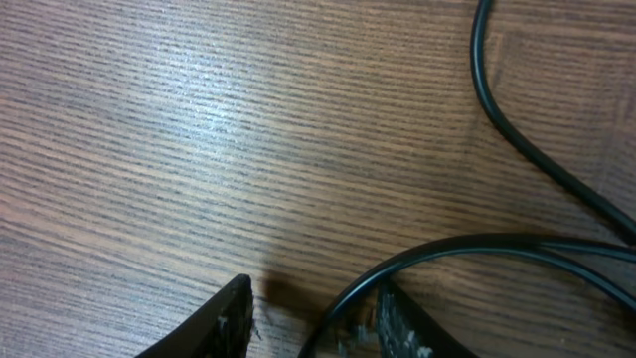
Distance between end-effector fingertips and the coil at x=477, y=239? Report lengths in cm. Format: JSON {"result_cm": 5.0}
